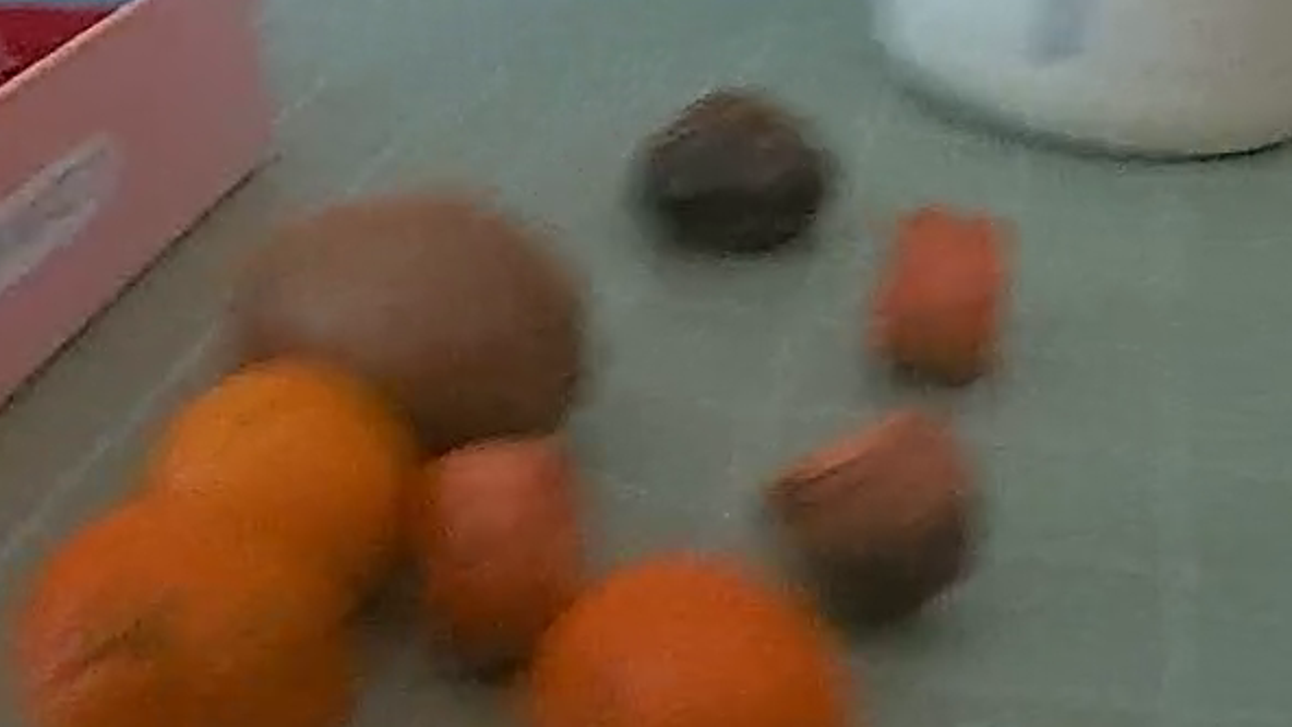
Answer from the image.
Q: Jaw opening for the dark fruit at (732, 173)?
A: 0.038 m
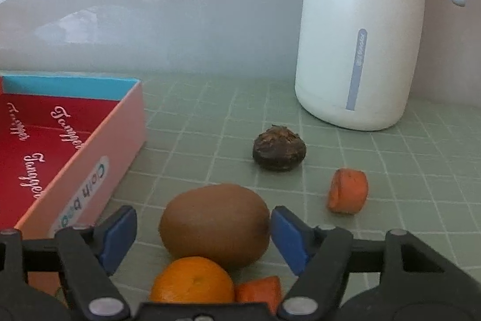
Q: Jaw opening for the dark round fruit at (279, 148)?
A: 0.037 m
